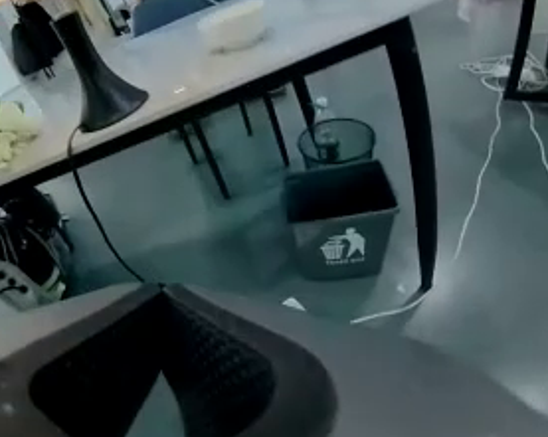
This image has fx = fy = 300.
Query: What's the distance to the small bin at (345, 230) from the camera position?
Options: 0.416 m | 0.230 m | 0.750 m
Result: 0.750 m
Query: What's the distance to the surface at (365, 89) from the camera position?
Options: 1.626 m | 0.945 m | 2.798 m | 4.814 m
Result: 1.626 m
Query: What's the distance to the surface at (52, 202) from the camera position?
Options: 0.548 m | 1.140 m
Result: 1.140 m
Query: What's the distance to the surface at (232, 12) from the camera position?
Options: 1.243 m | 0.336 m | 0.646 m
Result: 0.336 m
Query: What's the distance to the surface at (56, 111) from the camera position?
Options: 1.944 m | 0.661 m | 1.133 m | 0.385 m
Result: 0.385 m
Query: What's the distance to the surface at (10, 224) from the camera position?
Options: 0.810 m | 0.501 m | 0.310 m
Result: 0.810 m
